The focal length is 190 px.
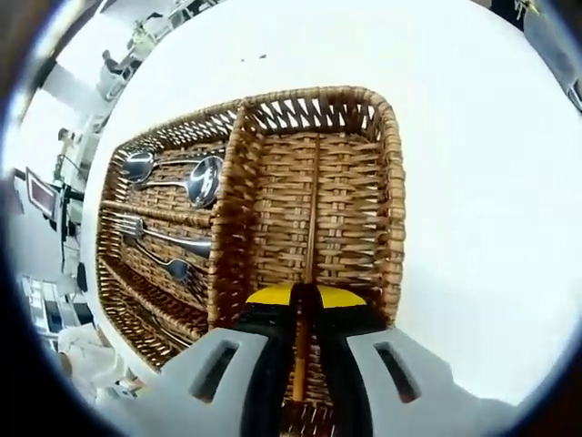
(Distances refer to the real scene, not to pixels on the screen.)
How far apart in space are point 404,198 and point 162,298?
0.20m

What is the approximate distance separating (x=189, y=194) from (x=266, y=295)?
11.3 centimetres

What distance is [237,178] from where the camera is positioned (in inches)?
4.45

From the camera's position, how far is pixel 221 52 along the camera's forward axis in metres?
0.23

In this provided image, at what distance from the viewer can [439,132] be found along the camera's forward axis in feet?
0.40

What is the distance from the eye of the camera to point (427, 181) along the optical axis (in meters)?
0.12

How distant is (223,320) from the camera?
9.2cm

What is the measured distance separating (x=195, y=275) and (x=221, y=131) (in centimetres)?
12.8

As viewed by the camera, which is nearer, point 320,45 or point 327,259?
point 327,259

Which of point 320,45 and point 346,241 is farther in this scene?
point 320,45

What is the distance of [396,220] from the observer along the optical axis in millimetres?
74

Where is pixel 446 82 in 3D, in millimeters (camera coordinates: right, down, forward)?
(150, -126, 129)

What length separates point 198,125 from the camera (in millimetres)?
135

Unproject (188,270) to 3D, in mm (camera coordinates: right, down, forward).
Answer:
(-101, 60, 141)

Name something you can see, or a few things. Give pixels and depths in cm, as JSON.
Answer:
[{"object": "chopstick", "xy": [313, 209], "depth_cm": 12.8}, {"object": "wicker tray", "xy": [394, 183], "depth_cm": 7.7}]

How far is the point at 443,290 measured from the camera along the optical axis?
0.10m

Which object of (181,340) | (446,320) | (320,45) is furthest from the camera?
(320,45)

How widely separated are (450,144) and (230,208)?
172 mm
